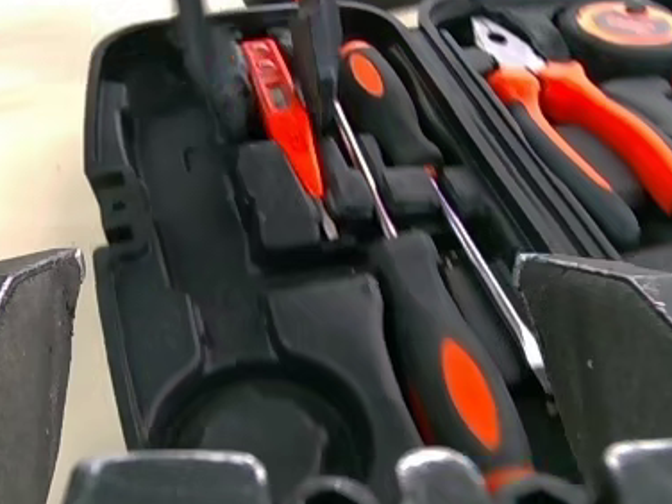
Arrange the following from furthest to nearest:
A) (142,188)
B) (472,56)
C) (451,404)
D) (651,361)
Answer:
1. (472,56)
2. (142,188)
3. (451,404)
4. (651,361)

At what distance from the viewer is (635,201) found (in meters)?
0.263

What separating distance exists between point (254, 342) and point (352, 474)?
0.159 ft

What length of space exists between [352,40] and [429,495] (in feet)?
0.991

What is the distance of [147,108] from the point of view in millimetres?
295

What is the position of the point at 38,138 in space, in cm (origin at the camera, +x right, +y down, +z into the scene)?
(-12.8, -4.9, 29.2)

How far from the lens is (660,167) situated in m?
0.265

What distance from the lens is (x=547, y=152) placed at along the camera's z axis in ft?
0.865

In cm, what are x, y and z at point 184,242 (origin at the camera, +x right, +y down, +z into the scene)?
(-5.3, -0.4, 24.5)

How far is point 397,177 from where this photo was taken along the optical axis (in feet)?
0.832

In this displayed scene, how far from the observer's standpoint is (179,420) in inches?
7.26

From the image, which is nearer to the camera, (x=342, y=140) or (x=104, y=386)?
(x=104, y=386)

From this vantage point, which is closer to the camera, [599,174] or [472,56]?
[599,174]

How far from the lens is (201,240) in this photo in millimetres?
246

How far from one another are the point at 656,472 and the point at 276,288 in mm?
182

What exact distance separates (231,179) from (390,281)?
0.080 meters

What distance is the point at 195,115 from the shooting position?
0.296m

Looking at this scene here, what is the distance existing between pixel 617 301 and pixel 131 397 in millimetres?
133

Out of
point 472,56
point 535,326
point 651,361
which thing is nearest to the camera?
point 651,361

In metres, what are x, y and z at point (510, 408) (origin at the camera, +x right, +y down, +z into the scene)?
(0.045, 0.041, 0.191)

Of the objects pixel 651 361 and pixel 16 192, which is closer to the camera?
pixel 651 361

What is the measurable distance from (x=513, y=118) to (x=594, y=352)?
8.19 inches

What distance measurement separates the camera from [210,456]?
5.2 centimetres
